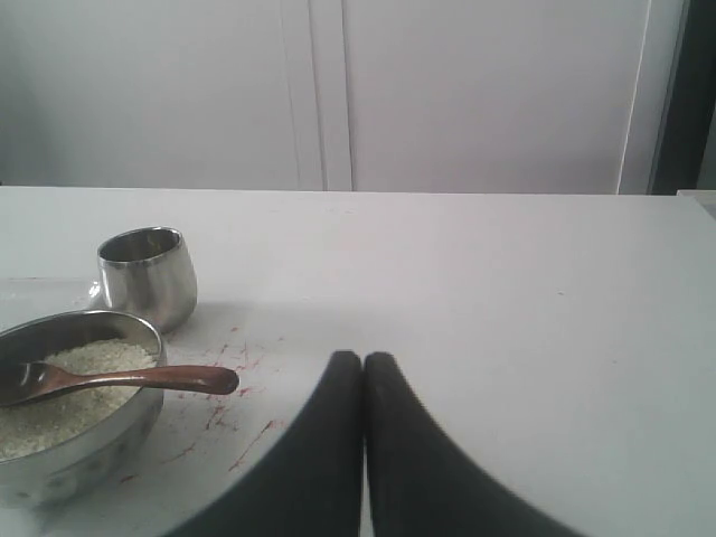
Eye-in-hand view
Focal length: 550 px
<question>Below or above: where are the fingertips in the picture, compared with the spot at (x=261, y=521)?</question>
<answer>above</answer>
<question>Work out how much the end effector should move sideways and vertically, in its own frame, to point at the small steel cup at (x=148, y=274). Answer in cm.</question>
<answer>left by 16.7 centimetres, then down by 11.0 centimetres</answer>
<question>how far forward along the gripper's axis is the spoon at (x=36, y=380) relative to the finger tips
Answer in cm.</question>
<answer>approximately 20.7 centimetres</answer>
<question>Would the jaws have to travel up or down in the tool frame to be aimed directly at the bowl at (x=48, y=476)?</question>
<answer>down</answer>
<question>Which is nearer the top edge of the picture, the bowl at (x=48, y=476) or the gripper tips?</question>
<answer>the gripper tips</answer>
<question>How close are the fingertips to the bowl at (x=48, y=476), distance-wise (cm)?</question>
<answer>approximately 25.4 centimetres</answer>
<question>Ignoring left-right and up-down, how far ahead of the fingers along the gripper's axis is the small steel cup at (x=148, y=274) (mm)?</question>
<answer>approximately 316 millimetres</answer>
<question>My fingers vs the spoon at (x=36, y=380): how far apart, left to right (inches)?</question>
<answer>left by 8.1 inches</answer>
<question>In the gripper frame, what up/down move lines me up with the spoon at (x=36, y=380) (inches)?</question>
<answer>down by 5.4 inches</answer>
